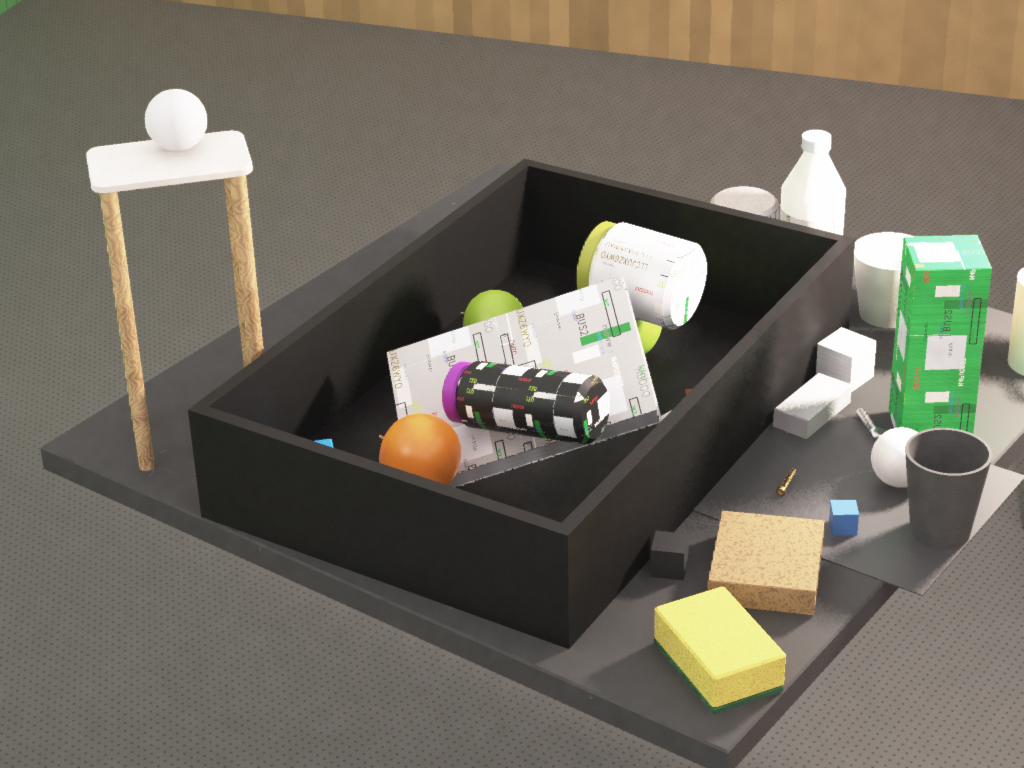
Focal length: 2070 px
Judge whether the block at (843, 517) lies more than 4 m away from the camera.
No
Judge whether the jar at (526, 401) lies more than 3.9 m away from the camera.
No
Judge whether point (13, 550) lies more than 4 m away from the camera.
No
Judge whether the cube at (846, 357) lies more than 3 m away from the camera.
No
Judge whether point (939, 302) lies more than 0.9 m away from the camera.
Yes
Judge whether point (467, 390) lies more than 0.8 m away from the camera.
Yes
